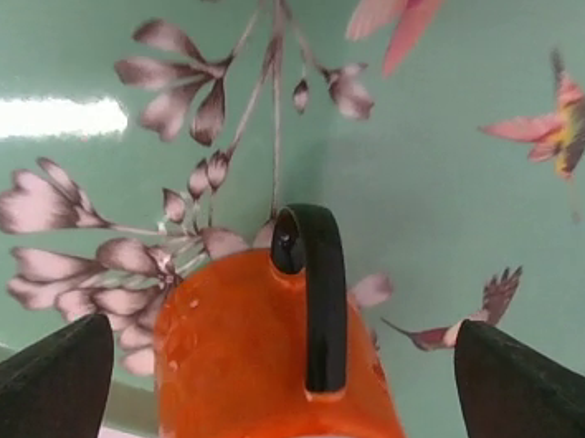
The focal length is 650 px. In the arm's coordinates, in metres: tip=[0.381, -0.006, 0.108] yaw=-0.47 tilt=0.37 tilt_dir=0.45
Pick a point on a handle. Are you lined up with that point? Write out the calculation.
Handle: at (304, 243)
Going straight down, the gripper lands at: (222, 148)
Error right in the image ≈ 0.017 m
Error up in the image ≈ -0.009 m
Image right, in the arm's axes = (cos(yaw), sin(yaw)) = (cos(-0.47), sin(-0.47)) = (0.892, -0.453)
Image up, in the arm's axes = (-sin(yaw), cos(yaw)) = (0.453, 0.892)
Move = error right * image right + error up * image up = 0.017 * (0.892, -0.453) + (-0.009) * (0.453, 0.892) = (0.011, -0.016) m
Target = tip + move = (0.381, -0.006) + (0.011, -0.016) = (0.392, -0.022) m
Length of the move = sqrt(0.011^2 + (-0.016)^2) = 0.019 m
Lined up (within 0.02 m)? 0.019 < 0.02, so yes
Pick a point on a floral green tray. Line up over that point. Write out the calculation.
Floral green tray: at (557, 139)
Going straight down, the gripper lands at: (222, 148)
Error right in the image ≈ 0.135 m
Error up in the image ≈ -0.009 m
Image right, in the arm's axes = (cos(yaw), sin(yaw)) = (cos(-0.47), sin(-0.47)) = (0.892, -0.453)
Image up, in the arm's axes = (-sin(yaw), cos(yaw)) = (0.453, 0.892)
Move = error right * image right + error up * image up = 0.135 * (0.892, -0.453) + (-0.009) * (0.453, 0.892) = (0.116, -0.069) m
Target = tip + move = (0.381, -0.006) + (0.116, -0.069) = (0.497, -0.075) m
Length of the move = sqrt(0.116^2 + (-0.069)^2) = 0.135 m
Lined up before moving (within 0.02 m)? 0.135 >= 0.02, so no
